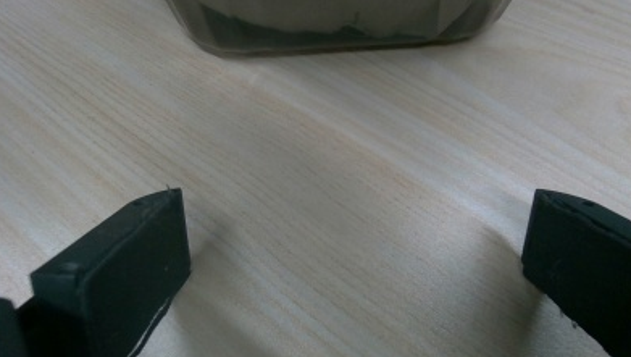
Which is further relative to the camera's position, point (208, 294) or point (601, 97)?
point (601, 97)

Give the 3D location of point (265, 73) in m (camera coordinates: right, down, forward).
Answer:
(-0.018, -0.038, 0.128)

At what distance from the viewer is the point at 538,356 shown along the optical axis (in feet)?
0.280

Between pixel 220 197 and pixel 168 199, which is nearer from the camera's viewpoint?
pixel 168 199

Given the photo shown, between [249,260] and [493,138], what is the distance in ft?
0.284

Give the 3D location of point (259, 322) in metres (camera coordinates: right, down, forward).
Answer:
(-0.014, 0.037, 0.090)

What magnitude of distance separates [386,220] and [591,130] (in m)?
0.078

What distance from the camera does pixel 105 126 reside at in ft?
0.390

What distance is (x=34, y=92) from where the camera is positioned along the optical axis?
0.126 m

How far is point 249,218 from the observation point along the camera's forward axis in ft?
0.339

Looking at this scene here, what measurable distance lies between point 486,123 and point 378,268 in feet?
0.206

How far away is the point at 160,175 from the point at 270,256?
4.4 centimetres

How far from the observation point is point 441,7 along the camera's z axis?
114 mm

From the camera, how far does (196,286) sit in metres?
0.095

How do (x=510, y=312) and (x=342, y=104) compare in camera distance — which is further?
(x=342, y=104)

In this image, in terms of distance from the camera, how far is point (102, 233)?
0.063m

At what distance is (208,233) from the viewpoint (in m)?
0.101

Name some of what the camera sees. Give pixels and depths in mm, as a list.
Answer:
- bin (330, 15): 114 mm
